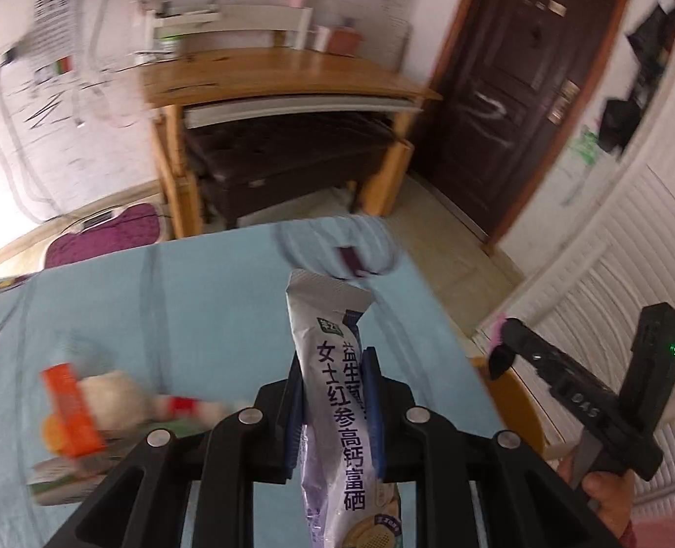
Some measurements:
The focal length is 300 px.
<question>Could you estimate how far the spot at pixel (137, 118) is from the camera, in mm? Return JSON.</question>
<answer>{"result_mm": 1000}</answer>
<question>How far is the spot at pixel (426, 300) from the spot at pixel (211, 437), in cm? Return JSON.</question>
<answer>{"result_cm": 28.3}</answer>
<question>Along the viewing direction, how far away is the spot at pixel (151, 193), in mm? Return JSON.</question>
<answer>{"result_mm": 1301}</answer>
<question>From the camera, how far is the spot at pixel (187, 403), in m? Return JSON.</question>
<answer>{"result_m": 0.178}</answer>
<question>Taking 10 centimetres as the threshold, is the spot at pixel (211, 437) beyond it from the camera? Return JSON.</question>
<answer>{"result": false}</answer>
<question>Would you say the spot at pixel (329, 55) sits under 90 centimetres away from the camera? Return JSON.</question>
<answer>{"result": false}</answer>
